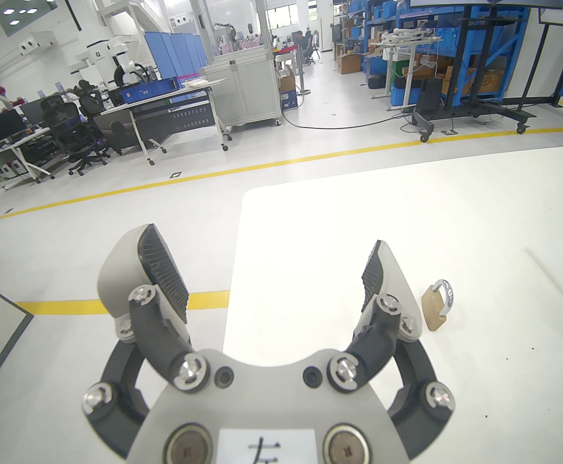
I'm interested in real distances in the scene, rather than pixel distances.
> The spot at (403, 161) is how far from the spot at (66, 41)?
7474 mm
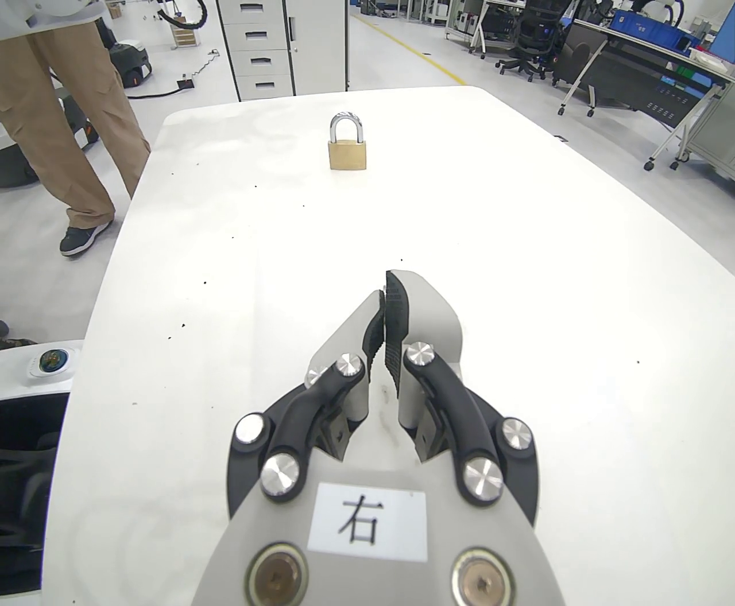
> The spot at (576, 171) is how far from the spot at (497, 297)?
277 mm
